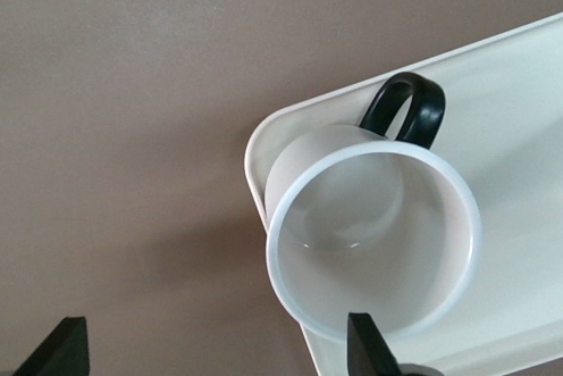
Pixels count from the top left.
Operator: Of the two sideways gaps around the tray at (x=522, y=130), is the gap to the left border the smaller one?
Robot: no
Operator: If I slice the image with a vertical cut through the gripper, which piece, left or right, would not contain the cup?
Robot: left
